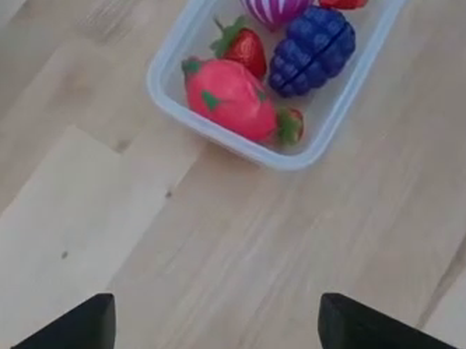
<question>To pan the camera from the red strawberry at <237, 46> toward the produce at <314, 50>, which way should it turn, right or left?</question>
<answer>right</answer>
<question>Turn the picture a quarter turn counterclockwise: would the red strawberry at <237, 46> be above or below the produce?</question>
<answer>below</answer>
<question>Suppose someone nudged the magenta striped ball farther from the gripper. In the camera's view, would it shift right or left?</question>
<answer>right</answer>
